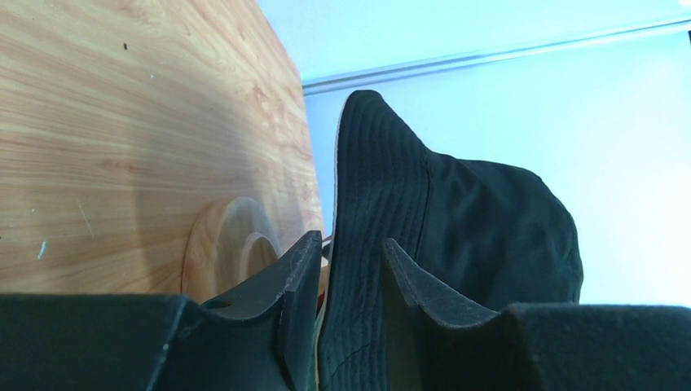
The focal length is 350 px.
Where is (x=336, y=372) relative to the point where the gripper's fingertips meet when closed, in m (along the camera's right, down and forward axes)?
(-0.007, 0.066, 0.021)

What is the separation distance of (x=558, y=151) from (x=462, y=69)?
0.308 meters

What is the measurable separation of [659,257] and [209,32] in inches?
41.87

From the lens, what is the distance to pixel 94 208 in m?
0.151

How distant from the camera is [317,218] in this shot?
2.343 ft

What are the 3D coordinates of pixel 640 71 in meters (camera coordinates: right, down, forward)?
(0.694, -0.307, 0.834)

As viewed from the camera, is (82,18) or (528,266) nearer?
(82,18)

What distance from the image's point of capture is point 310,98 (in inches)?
34.77

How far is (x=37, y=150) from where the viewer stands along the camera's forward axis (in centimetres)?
12.9

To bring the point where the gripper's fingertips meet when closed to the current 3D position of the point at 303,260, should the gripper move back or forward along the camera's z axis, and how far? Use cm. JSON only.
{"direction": "back", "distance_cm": 4.0}

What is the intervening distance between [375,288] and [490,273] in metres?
0.081

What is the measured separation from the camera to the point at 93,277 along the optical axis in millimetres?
144

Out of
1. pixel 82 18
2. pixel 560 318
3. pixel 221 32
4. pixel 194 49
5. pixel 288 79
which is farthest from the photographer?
pixel 288 79

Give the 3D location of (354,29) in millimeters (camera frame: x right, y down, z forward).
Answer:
(4, -308, 638)

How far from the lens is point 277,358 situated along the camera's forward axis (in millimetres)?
68

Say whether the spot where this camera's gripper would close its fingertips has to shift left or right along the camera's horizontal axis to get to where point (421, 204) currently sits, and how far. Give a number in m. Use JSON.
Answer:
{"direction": "right", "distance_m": 0.042}

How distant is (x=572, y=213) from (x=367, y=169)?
2.774 ft

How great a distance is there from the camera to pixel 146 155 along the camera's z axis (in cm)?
19.2

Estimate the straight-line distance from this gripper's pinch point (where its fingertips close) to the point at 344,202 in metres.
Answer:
0.044

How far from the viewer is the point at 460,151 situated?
86.7cm

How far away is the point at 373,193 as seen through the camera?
0.197 m

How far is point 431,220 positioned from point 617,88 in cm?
91.0

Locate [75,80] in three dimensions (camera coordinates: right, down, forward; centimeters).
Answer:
(-12.0, -5.2, 15.1)

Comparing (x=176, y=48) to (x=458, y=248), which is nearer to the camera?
(x=458, y=248)

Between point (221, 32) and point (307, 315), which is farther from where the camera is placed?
point (221, 32)

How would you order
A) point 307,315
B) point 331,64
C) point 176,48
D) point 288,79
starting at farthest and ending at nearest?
point 331,64 → point 288,79 → point 176,48 → point 307,315

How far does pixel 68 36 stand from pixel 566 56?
3.235 ft
